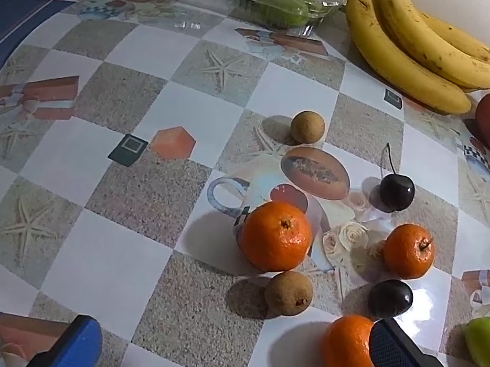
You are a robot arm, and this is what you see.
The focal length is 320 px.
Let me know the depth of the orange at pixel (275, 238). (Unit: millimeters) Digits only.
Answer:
169
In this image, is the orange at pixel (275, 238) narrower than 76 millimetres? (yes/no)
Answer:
yes
